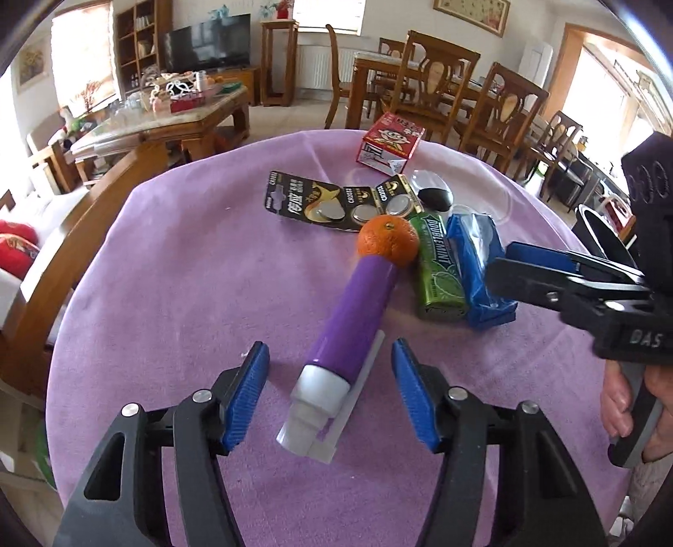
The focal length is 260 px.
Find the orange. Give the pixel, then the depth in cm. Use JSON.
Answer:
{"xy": [389, 242], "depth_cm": 13.9}

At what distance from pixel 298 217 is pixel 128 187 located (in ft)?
2.386

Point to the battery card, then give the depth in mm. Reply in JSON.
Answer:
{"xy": [332, 202], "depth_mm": 191}

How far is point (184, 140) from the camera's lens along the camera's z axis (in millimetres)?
1201

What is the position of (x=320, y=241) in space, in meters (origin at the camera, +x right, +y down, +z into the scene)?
(-0.007, -0.027, 0.176)

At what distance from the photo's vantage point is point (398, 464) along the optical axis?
0.321 feet

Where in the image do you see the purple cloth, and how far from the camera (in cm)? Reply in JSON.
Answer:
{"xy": [177, 295], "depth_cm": 13.7}

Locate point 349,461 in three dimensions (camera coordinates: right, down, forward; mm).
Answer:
(9, 83, 98)

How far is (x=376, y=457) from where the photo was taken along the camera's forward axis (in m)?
0.100

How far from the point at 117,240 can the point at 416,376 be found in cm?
21.8

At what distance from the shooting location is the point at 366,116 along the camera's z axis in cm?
236.2

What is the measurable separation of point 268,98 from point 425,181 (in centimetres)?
310.5

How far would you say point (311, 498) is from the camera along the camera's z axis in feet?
0.282

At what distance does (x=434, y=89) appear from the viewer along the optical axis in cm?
115.3

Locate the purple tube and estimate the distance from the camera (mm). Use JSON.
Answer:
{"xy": [358, 303], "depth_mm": 123}

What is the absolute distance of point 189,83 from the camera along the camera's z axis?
50.87 inches

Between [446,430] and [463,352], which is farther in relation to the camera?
[463,352]

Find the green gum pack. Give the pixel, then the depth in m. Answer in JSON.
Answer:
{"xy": [440, 269], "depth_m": 0.139}

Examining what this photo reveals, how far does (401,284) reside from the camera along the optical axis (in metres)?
0.160

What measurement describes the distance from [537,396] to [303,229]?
0.203 metres

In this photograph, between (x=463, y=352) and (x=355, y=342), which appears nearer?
(x=355, y=342)

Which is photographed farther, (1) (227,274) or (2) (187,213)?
(2) (187,213)
